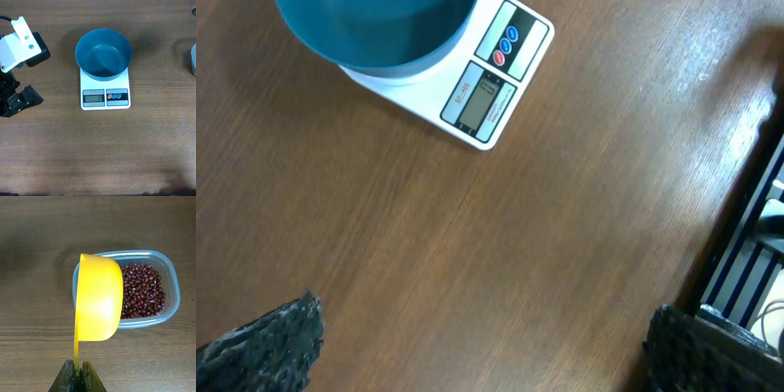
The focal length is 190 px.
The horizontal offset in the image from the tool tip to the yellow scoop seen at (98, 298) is 0.4 inches right.
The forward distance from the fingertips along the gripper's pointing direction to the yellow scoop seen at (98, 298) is 0.8 inches.
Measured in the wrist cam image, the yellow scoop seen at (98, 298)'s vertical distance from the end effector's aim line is 1.2 inches up.
